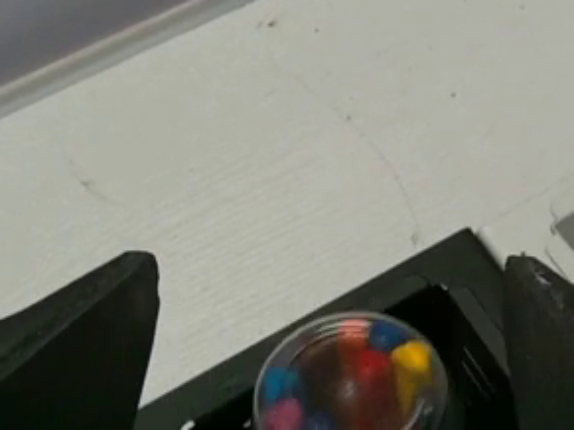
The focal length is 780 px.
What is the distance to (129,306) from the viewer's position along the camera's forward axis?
0.138 metres

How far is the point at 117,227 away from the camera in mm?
382

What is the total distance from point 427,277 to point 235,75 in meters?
0.242

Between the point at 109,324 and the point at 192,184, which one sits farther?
the point at 192,184

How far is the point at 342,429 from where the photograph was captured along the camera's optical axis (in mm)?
168

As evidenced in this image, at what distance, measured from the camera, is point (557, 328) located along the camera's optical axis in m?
0.104

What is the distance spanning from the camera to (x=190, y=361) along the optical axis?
342 millimetres

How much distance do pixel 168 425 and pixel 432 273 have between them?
0.253 ft

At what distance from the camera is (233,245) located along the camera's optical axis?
14.44 inches

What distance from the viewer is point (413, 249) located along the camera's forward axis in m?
0.351

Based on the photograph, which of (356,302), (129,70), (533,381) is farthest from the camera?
(129,70)

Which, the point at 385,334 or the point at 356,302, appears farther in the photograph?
the point at 356,302

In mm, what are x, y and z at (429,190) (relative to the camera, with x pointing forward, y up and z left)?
(364, 12, -68)

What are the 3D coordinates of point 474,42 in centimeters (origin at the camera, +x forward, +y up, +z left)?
(40.5, 9.2, -10.1)

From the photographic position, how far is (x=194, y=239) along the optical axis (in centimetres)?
37.2

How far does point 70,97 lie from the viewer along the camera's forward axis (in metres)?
0.428

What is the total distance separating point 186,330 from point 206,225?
53 millimetres

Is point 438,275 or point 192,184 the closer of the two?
point 438,275

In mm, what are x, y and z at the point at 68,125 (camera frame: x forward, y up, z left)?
(419, 48, 115)

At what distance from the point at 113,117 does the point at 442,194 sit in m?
0.179

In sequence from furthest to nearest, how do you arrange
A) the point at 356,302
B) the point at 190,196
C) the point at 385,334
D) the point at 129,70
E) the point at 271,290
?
the point at 129,70, the point at 190,196, the point at 271,290, the point at 356,302, the point at 385,334

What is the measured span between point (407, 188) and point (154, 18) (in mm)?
196

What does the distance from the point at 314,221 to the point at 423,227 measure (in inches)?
2.00
